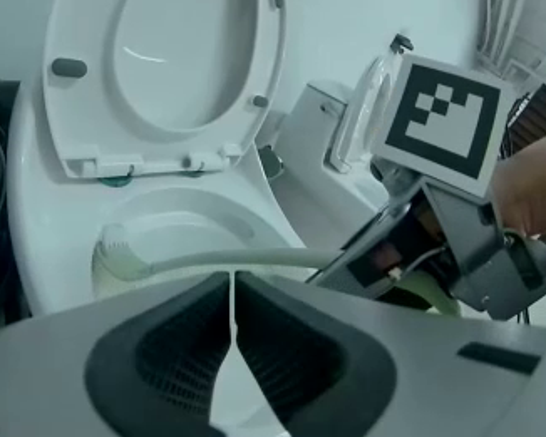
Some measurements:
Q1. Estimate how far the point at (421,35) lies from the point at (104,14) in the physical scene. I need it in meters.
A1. Close to 2.196 m.

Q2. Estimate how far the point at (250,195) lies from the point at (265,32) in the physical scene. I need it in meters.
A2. Close to 0.300 m.

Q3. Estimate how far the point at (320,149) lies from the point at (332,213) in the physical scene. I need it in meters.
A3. Close to 0.234 m.

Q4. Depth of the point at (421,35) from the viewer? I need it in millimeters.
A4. Roughly 1502 mm from the viewpoint.

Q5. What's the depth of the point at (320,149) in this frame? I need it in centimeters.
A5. I'd say 86.4 cm.

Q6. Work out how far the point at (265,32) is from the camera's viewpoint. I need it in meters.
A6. 0.348 m, roughly.

